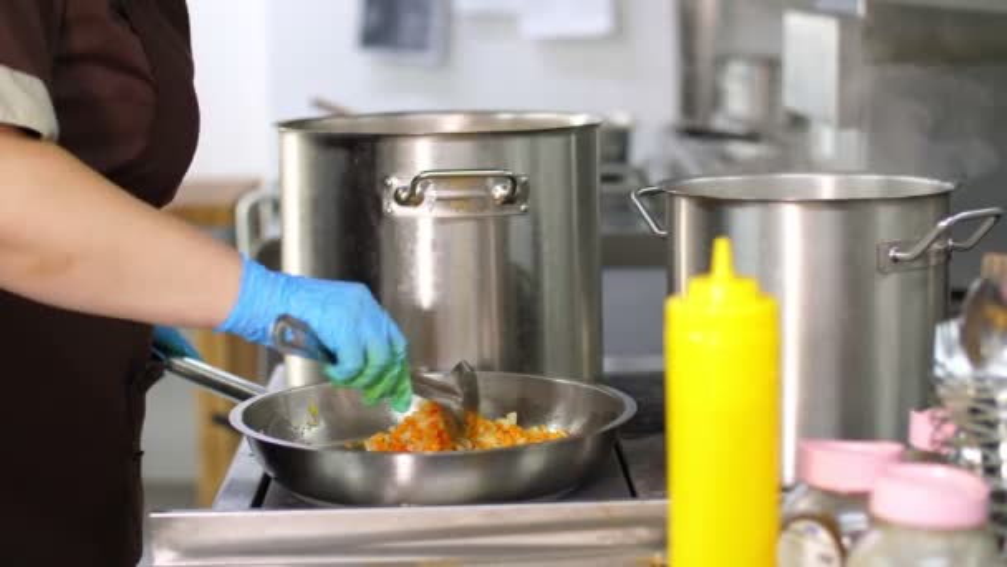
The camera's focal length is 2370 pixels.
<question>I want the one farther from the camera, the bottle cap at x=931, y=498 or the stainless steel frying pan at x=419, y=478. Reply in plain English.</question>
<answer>My answer is the stainless steel frying pan.</answer>
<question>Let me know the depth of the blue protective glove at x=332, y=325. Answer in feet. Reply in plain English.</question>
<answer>6.2 feet, roughly.</answer>
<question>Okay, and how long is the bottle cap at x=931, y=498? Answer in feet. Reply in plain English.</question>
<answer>Maybe 0.2 feet.</answer>
